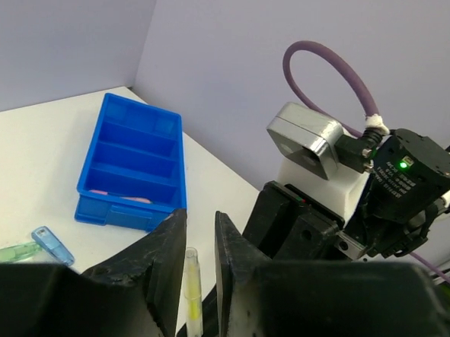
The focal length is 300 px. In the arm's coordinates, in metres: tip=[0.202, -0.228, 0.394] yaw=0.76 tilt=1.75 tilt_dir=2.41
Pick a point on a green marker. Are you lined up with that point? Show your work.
Green marker: pixel (14, 253)
Where the gripper would land if lowered straight down: below the picture
Gap right in the picture ~ -0.171 m
Gap up in the picture ~ 0.175 m
Picture right, in the arm's axes = (cos(yaw), sin(yaw)) = (cos(0.76), sin(0.76)) = (0.725, 0.689)
Picture up, in the arm's axes = (-sin(yaw), cos(yaw)) = (-0.689, 0.725)
Move = gap right * picture right + gap up * picture up = -0.171 * (0.725, 0.689) + 0.175 * (-0.689, 0.725) = (-0.245, 0.009) m
Target = tip + move = (0.202, -0.228) + (-0.245, 0.009) = (-0.043, -0.219) m
Length of the move = sqrt((-0.245)**2 + 0.009**2) = 0.245 m
Lined up (within 0.02 m)? 0.245 >= 0.02, so no
